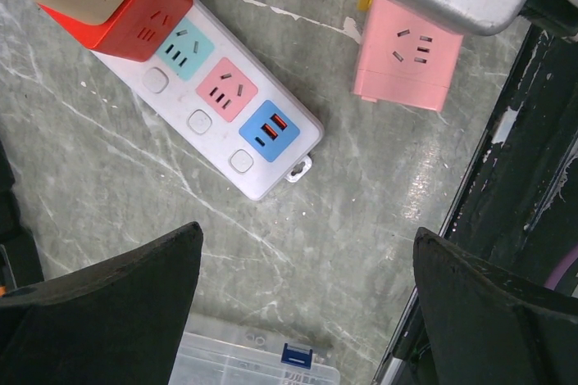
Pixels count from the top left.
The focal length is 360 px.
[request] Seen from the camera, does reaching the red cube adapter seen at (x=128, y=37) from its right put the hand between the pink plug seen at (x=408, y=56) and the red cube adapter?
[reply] yes
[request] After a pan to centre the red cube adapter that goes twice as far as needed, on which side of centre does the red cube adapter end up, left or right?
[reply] right
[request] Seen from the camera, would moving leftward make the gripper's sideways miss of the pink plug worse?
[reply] yes
